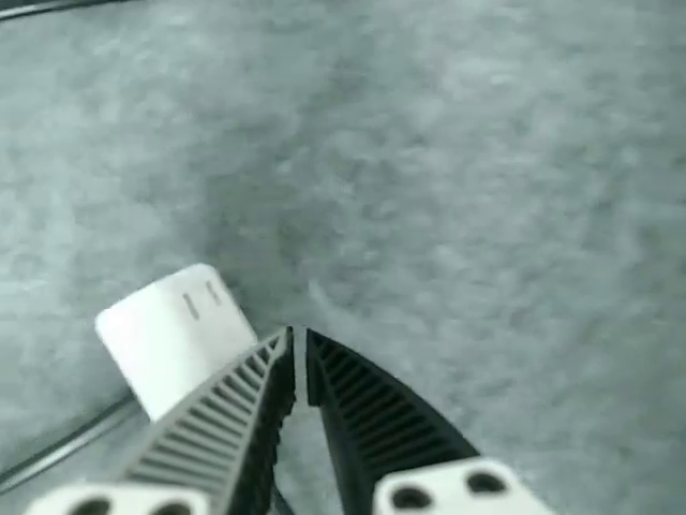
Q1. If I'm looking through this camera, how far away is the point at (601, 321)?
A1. 0.155 metres

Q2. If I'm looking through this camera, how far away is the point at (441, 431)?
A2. 0.088 metres

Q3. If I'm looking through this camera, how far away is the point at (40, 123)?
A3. 0.131 metres

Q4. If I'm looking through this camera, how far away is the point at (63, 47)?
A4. 0.131 metres

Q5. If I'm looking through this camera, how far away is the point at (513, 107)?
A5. 0.149 metres

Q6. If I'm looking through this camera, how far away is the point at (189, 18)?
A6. 0.136 metres

